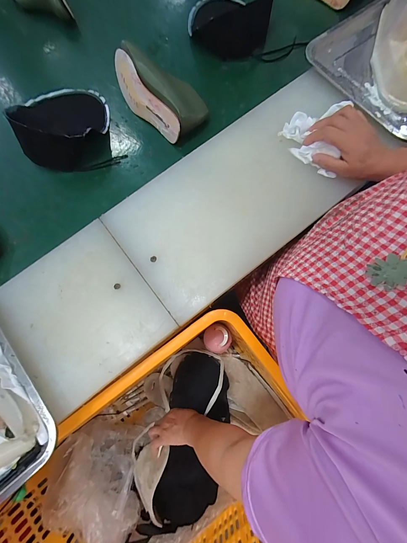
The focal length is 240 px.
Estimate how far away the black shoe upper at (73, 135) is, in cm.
48.7
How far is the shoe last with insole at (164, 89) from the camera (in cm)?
50.3
